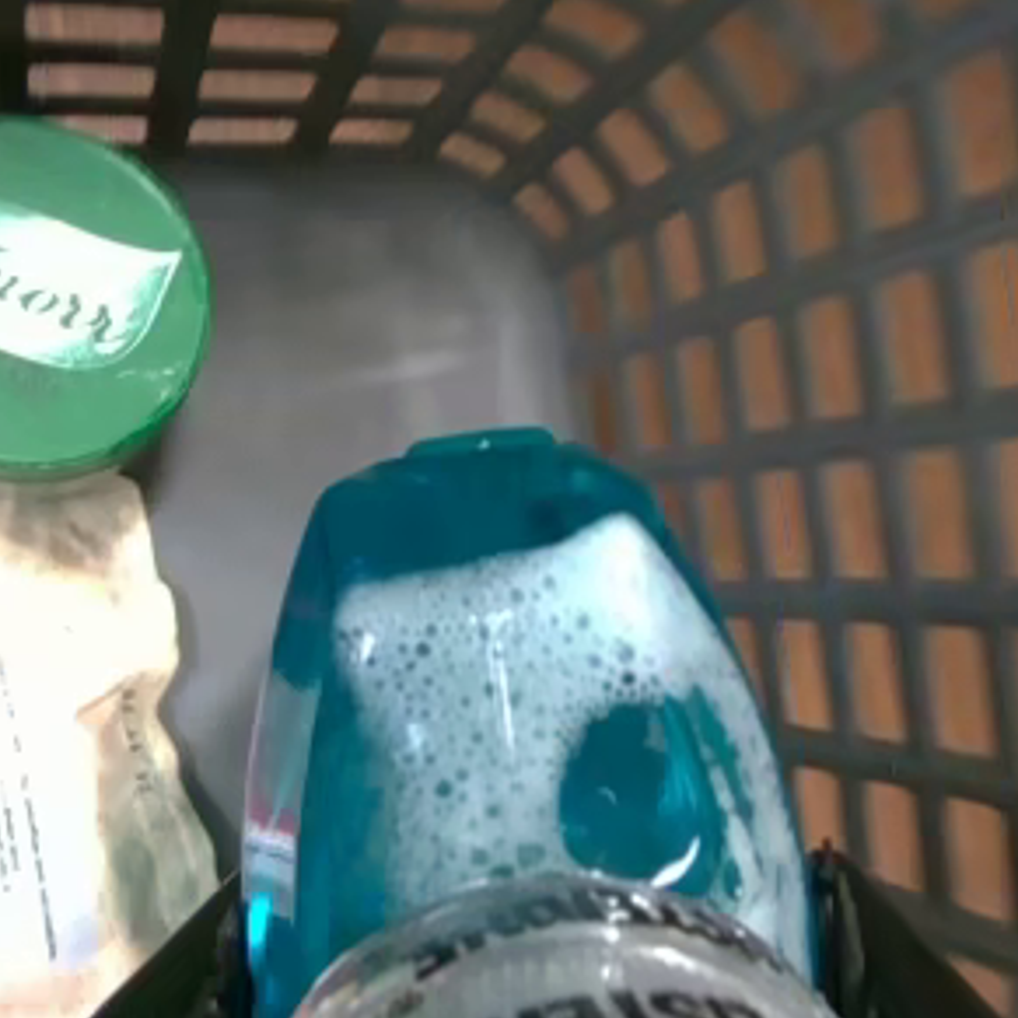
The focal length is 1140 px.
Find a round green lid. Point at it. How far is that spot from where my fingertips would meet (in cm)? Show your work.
Where the fingertips would meet: at (542, 918), depth ~ 9.5 cm
Round green lid: at (19, 285), depth ~ 20.5 cm
Forward = object depth - fingertip depth = 20.5 - 9.5 = 11.0 cm
Right of the fingertips ~ -9.6 cm
Down from the fingertips ~ -7.6 cm
Distance = sqrt(forward**2 + right**2 + down**2) = sqrt(11.0**2 + (-9.6)**2 + (-7.6)**2) = 16.5 cm
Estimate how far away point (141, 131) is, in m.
0.270
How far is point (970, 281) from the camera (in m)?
0.199
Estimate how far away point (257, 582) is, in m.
0.308
